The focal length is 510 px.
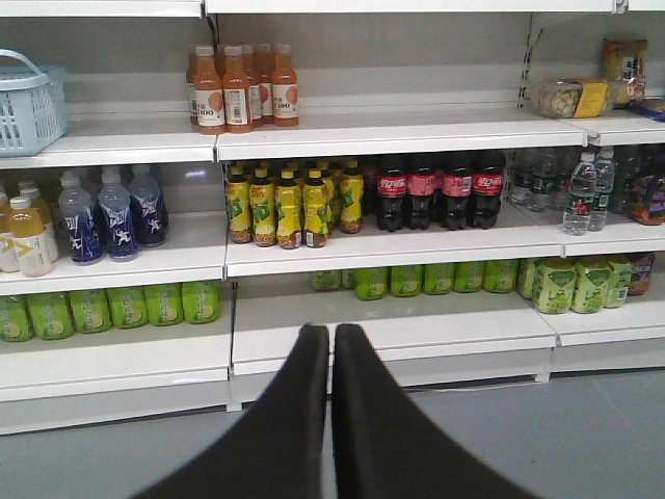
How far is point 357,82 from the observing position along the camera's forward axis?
1470mm

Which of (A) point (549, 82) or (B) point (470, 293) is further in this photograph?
(B) point (470, 293)

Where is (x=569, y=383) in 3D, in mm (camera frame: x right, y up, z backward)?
(672, -423, -1456)

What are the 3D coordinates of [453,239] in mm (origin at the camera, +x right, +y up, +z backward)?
(332, -18, -1394)

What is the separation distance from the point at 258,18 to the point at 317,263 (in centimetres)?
66.4

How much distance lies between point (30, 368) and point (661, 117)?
1717mm

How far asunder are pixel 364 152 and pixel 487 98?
564 millimetres

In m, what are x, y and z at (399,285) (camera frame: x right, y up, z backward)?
(0.209, -0.161, -1.568)

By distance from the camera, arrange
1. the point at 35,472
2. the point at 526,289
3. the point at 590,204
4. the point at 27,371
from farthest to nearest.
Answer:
the point at 526,289, the point at 590,204, the point at 27,371, the point at 35,472

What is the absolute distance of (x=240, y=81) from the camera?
3.974 ft

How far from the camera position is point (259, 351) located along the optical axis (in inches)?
52.95

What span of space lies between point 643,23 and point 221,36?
1.208m

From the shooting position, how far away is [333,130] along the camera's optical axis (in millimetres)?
1283

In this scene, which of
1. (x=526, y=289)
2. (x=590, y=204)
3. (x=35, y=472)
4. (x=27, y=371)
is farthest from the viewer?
(x=526, y=289)

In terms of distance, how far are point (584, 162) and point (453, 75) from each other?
0.437 metres

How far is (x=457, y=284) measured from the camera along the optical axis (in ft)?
5.276

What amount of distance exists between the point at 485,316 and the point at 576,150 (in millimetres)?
538

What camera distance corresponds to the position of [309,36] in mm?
1403

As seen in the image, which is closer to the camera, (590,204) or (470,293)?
(590,204)

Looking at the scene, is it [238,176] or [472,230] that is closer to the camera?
[238,176]

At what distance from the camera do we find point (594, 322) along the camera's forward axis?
1.473m

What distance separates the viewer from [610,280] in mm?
1481

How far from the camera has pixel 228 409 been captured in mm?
1370
